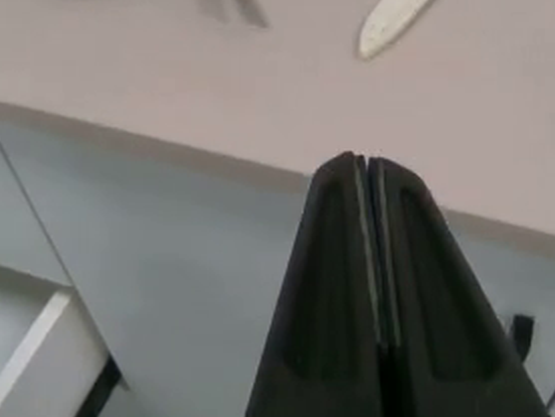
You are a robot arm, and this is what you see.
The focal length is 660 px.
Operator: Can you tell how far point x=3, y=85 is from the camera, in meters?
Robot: 0.397 meters or so.
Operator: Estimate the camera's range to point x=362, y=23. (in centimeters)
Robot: It's 45.3 centimeters away.
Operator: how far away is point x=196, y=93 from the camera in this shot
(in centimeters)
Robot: 39.6 centimeters.
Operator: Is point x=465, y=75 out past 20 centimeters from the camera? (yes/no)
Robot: Yes
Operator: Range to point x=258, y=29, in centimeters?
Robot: The camera is 44.3 centimeters from point x=258, y=29.
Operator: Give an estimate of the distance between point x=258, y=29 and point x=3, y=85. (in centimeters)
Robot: 16.2 centimeters or so.
